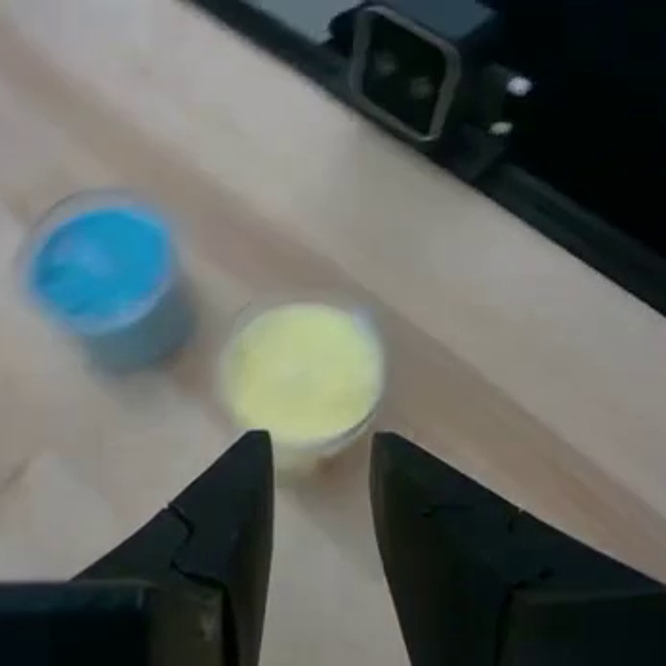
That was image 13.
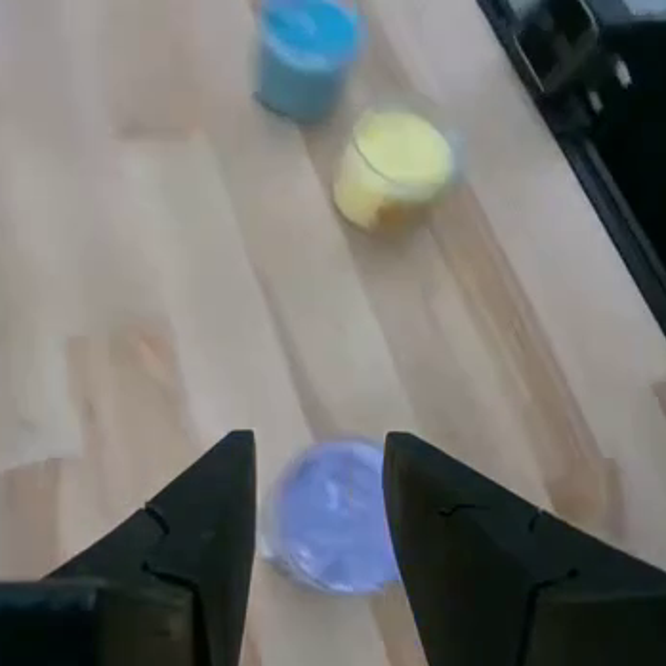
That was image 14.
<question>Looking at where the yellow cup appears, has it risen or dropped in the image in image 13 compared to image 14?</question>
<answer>dropped</answer>
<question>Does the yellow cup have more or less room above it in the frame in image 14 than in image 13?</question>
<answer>less</answer>
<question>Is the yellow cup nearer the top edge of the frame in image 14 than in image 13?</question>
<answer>yes</answer>
